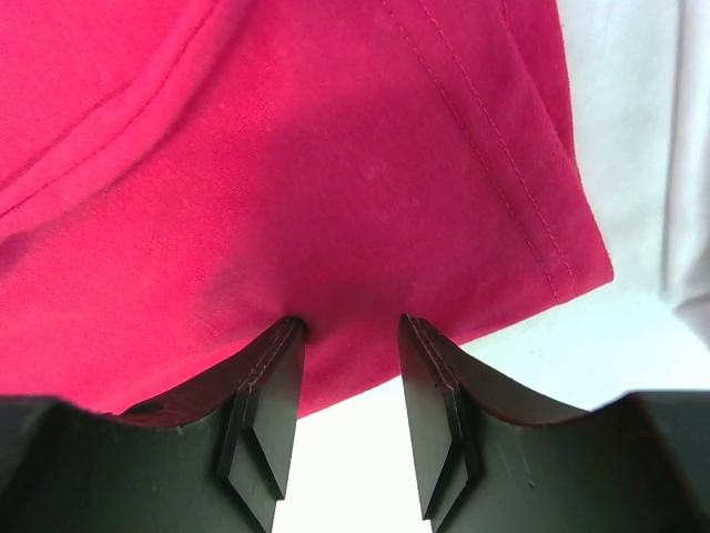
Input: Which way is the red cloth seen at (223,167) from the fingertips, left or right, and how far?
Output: Left by 3 centimetres.
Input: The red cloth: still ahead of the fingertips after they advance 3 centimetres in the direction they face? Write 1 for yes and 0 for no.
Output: 0
